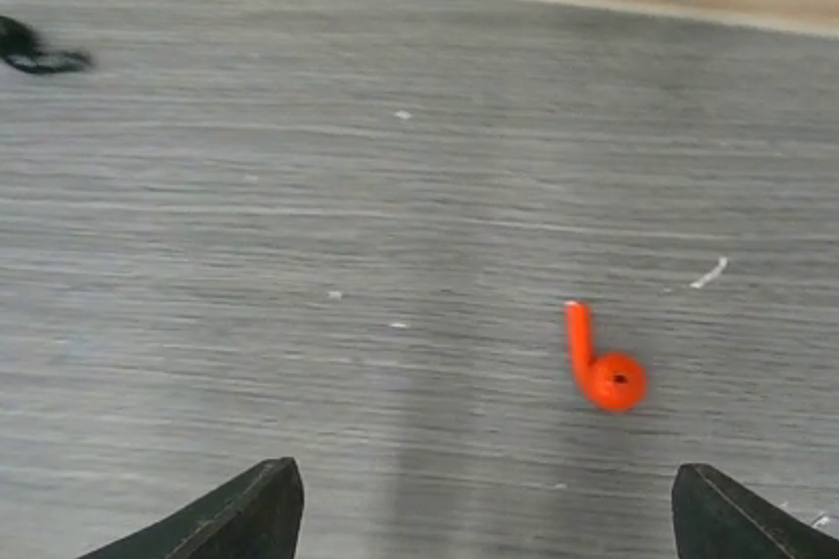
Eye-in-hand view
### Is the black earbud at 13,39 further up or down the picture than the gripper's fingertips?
Up.

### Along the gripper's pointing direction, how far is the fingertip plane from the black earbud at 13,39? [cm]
About 16.0 centimetres.

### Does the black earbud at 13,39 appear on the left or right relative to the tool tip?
Left.

